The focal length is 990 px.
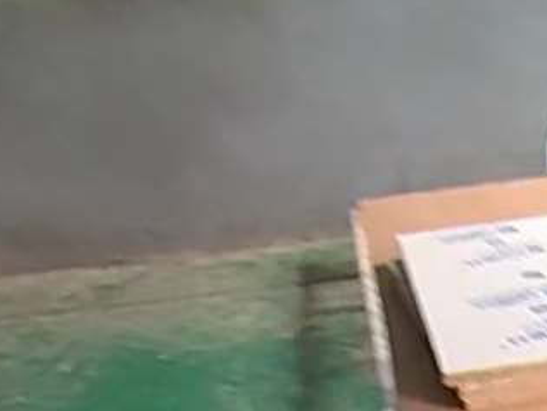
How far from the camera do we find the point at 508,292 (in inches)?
64.83

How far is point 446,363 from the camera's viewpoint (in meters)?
1.391

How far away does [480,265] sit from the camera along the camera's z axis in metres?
1.800

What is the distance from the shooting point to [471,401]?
1346 mm

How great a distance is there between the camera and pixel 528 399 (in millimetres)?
1341

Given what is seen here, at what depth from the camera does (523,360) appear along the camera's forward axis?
1.420 meters

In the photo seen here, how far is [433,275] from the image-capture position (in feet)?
5.877

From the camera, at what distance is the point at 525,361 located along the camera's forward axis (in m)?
1.416
